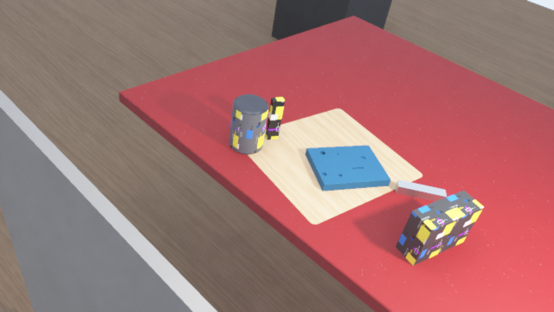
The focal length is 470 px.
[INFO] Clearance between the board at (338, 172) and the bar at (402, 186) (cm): 1.5 centimetres
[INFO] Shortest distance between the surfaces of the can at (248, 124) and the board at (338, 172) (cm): 9.5 centimetres
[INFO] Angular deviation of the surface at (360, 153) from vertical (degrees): 88 deg
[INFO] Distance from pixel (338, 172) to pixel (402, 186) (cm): 13.6 centimetres
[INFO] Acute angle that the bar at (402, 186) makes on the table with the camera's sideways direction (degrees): 9 deg
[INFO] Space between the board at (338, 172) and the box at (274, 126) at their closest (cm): 7.6 centimetres
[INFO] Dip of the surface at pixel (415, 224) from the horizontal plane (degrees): 90 deg
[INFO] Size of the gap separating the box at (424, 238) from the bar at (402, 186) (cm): 6.4 centimetres
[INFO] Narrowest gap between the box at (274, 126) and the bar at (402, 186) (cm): 27.8 centimetres
